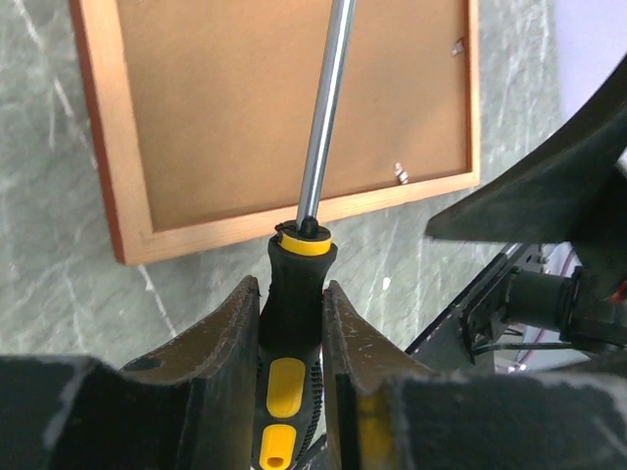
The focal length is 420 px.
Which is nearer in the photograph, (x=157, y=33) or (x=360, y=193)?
(x=157, y=33)

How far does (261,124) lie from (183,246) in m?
0.085

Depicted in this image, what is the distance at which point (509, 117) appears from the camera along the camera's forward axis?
0.483 meters

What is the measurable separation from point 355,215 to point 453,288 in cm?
16.9

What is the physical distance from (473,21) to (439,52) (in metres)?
0.062

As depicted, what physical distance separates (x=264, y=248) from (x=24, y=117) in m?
0.140

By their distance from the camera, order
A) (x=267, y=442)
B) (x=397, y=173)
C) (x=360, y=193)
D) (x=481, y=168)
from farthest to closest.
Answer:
(x=481, y=168)
(x=397, y=173)
(x=360, y=193)
(x=267, y=442)

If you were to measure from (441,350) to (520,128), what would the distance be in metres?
0.283

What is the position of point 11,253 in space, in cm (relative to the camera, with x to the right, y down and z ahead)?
(-12.9, 0.8, 17.8)

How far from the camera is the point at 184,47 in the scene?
0.211 m

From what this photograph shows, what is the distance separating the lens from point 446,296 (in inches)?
16.59

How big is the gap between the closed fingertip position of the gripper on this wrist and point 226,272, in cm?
11.0

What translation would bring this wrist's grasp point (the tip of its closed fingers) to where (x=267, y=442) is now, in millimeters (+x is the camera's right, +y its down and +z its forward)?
(-9, 54, -3)

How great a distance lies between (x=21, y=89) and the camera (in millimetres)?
175

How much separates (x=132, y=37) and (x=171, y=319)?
142mm

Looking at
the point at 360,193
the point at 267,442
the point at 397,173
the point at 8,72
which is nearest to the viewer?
the point at 267,442

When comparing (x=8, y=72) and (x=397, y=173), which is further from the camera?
(x=397, y=173)

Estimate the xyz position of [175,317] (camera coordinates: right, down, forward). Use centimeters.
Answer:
(-7.5, 4.5, 23.0)

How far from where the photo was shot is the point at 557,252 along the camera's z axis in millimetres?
597

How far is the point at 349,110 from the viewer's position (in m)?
0.292

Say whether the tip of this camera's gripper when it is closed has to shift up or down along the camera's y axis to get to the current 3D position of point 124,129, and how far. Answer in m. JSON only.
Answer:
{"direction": "up", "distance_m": 0.065}

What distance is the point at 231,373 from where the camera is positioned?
0.085 metres

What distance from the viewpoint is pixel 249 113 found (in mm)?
239

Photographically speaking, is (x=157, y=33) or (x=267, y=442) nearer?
(x=267, y=442)

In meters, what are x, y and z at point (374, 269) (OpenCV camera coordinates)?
(0.049, 0.028, 0.342)

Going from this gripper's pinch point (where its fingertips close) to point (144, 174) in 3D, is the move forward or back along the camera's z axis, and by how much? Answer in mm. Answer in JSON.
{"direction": "forward", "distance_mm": 53}

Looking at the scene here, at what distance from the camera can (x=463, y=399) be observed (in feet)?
0.107
